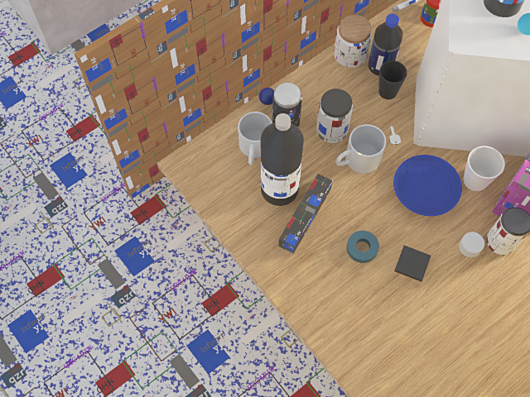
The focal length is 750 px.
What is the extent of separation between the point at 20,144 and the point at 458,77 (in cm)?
159.8

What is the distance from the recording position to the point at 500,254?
1.668 meters

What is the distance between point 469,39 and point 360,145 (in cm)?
40.7

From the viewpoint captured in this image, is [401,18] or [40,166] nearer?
[401,18]

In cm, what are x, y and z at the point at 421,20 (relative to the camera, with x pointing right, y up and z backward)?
(40.5, 46.1, -193.7)

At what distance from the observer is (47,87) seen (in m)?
2.644

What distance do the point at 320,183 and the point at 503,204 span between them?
16.04 inches

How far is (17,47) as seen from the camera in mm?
2714

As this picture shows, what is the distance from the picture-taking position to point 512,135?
1.698m

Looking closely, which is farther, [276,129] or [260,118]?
[260,118]

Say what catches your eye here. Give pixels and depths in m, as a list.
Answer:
- jar (334, 115): 1.677 m
- mug (364, 145): 1.785 m

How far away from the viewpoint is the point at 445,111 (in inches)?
64.58

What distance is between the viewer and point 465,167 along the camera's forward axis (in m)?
1.712

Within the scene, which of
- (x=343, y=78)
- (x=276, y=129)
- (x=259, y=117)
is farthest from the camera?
(x=343, y=78)

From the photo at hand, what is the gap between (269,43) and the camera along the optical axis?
7.501 feet

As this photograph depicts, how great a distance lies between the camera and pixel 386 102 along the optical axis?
184.0cm

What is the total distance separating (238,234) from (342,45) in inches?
20.75

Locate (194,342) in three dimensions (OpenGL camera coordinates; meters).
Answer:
(-0.214, -0.436, -2.266)
